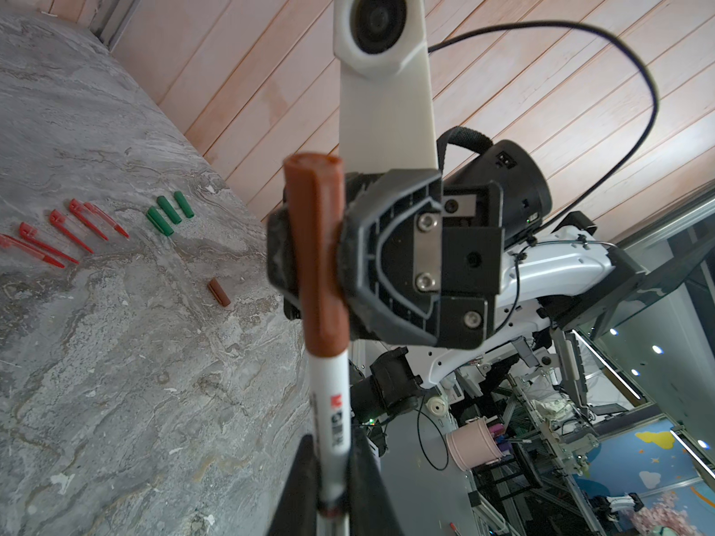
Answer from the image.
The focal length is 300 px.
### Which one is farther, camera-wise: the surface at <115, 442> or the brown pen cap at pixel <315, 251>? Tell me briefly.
The more distant is the surface at <115, 442>.

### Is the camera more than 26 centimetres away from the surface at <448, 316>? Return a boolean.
false

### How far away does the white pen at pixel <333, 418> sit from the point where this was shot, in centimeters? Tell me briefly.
It's 7.6 centimetres away.

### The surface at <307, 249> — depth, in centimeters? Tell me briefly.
Depth: 6.1 centimetres.

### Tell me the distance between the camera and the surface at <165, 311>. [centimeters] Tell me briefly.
It's 33.3 centimetres away.

